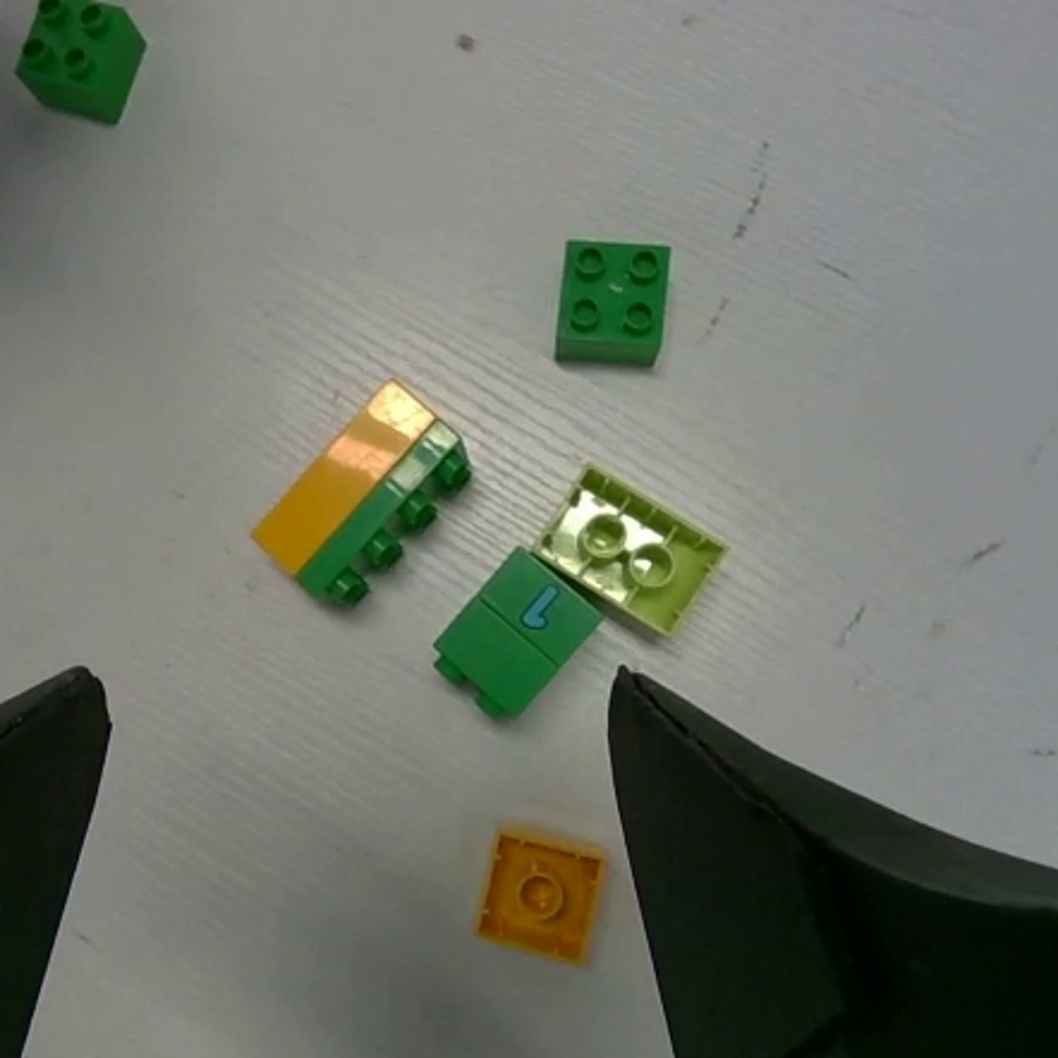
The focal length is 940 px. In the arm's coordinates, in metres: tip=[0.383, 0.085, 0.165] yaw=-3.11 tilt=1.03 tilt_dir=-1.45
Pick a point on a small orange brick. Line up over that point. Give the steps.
Small orange brick: pixel (546, 879)
Going straight down, the gripper lands at: (443, 704)
Gap right in the picture ~ 0.031 m
Gap up in the picture ~ -0.050 m
Picture right, in the arm's axes = (cos(yaw), sin(yaw)) = (cos(-3.11), sin(-3.11)) = (-1.000, -0.032)
Picture up, in the arm's axes = (-sin(yaw), cos(yaw)) = (0.032, -1.000)
Move = gap right * picture right + gap up * picture up = 0.031 * (-1.000, -0.032) + (-0.050) * (0.032, -1.000) = (-0.033, 0.049) m
New position = tip + move = (0.383, 0.085) + (-0.033, 0.049) = (0.350, 0.134) m
Length of the move = sqrt((-0.033)**2 + 0.049**2) = 0.059 m
Already lined up (within 0.02 m)? 0.059 >= 0.02, so no
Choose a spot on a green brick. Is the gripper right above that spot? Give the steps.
Green brick: pixel (616, 281)
Going straight down, the gripper lands at: (443, 704)
Gap right in the picture ~ 0.053 m
Gap up in the picture ~ 0.126 m
Picture right, in the arm's axes = (cos(yaw), sin(yaw)) = (cos(-3.11), sin(-3.11)) = (-1.000, -0.032)
Picture up, in the arm's axes = (-sin(yaw), cos(yaw)) = (0.032, -1.000)
Move = gap right * picture right + gap up * picture up = 0.053 * (-1.000, -0.032) + 0.126 * (0.032, -1.000) = (-0.049, -0.128) m
New position = tip + move = (0.383, 0.085) + (-0.049, -0.128) = (0.334, -0.043) m
Length of the move = sqrt((-0.049)**2 + (-0.128)**2) = 0.137 m
Lined up (within 0.02 m)? 0.137 >= 0.02, so no
